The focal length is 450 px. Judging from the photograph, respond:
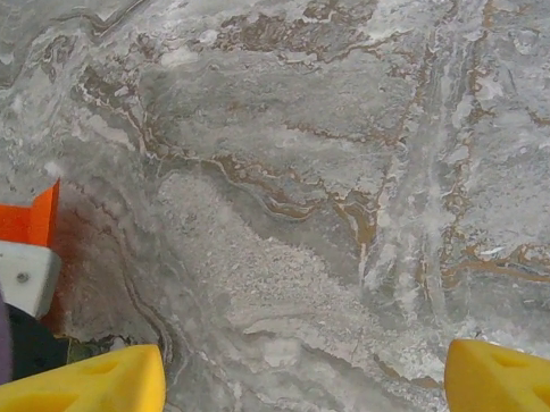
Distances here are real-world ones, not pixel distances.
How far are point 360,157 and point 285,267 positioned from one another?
0.250ft

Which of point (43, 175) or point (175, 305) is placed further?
point (43, 175)

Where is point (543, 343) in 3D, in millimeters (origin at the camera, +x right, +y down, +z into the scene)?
(115, 59, 183)

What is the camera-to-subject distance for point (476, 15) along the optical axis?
22.3cm

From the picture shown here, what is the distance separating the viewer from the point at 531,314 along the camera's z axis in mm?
187

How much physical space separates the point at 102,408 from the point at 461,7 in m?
0.244

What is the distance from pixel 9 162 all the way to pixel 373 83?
37.2 centimetres

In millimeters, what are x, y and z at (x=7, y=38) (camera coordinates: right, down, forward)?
(-293, -185, 497)

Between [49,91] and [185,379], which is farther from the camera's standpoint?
[49,91]

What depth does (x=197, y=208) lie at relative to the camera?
0.994 ft

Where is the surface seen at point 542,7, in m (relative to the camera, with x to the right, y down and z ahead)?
(0.131, -0.097, 0.206)

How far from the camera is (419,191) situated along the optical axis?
0.223 meters

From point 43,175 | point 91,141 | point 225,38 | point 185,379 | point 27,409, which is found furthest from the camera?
point 43,175

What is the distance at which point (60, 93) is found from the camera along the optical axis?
41.9 cm

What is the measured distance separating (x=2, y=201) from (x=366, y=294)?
377 millimetres

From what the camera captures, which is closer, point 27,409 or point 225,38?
point 27,409

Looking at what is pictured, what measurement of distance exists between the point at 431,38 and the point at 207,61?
16.1 cm

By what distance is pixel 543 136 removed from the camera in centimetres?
19.6

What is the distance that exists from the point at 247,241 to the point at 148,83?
16.4cm

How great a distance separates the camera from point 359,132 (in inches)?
9.75

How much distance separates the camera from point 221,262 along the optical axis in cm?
28.4

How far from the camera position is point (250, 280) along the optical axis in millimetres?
269

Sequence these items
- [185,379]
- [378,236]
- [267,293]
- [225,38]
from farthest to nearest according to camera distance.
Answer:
[225,38], [185,379], [267,293], [378,236]
